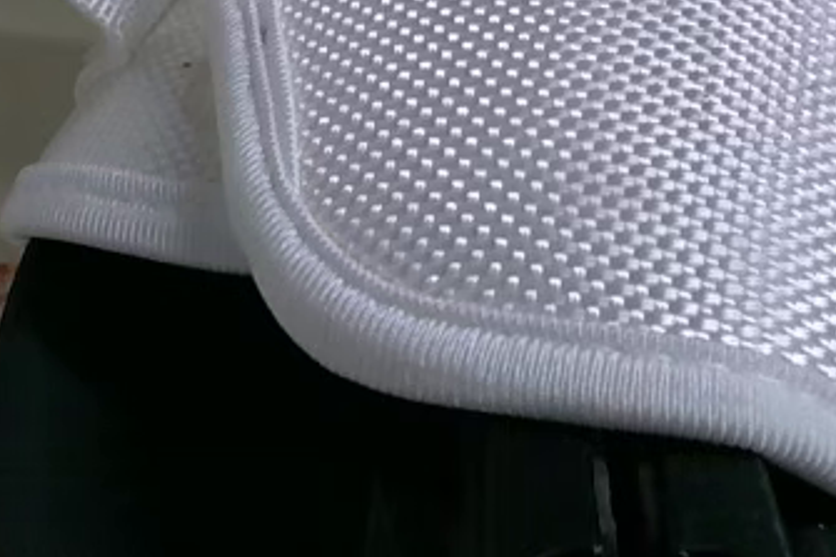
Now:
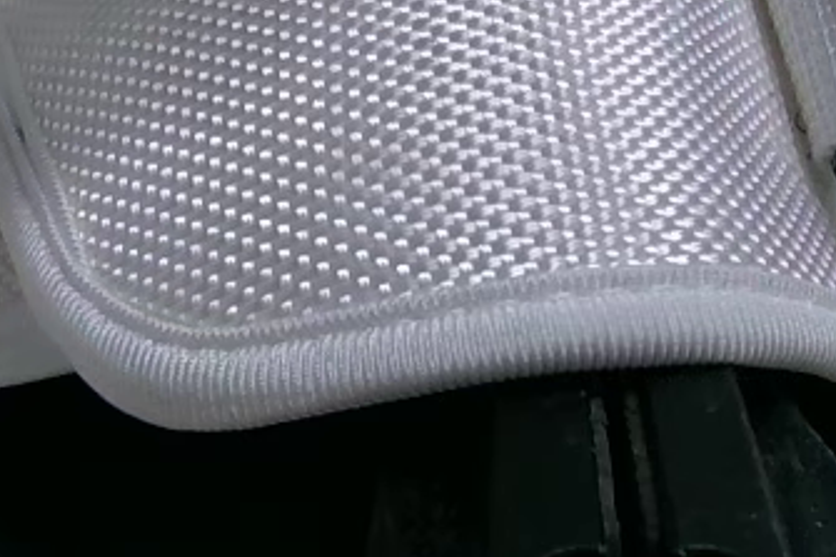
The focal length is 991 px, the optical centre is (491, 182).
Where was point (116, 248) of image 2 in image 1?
moved
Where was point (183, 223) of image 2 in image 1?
moved
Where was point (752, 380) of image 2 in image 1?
on the gripper
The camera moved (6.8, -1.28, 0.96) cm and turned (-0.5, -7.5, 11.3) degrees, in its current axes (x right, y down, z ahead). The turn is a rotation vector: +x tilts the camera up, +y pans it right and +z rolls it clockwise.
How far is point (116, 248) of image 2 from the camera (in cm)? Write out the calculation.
Same point in image 1: it moved, so can't triangulate
Estimated depth ≈ 8.3 cm
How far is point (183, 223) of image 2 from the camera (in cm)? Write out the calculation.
Same point in image 1: it moved, so can't triangulate
Estimated depth ≈ 8.0 cm
